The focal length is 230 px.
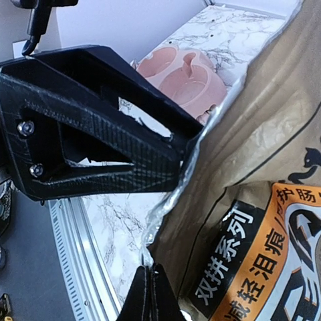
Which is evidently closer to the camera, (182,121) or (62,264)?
(182,121)

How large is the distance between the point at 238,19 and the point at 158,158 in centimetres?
68.9

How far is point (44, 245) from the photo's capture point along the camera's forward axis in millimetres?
538

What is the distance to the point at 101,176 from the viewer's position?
0.285 feet

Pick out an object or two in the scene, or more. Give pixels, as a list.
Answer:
- bag (287, 168)

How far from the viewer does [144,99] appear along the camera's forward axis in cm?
10.0

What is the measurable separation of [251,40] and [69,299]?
0.743 metres

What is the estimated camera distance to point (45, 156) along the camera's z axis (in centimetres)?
9.5

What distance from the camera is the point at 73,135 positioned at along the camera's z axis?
12.3 centimetres

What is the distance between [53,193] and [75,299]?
43.5cm

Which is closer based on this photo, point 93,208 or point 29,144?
point 29,144

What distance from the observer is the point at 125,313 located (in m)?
0.060

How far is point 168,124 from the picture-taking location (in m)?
0.100

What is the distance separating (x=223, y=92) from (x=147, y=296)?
17.78 inches

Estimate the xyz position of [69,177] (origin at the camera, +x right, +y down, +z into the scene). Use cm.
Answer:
(-3.8, 0.7, 9.3)

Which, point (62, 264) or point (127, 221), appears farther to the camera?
point (62, 264)

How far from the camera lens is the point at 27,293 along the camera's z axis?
0.486 m

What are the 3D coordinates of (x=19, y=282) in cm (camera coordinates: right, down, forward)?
(-40.8, 36.2, 52.3)
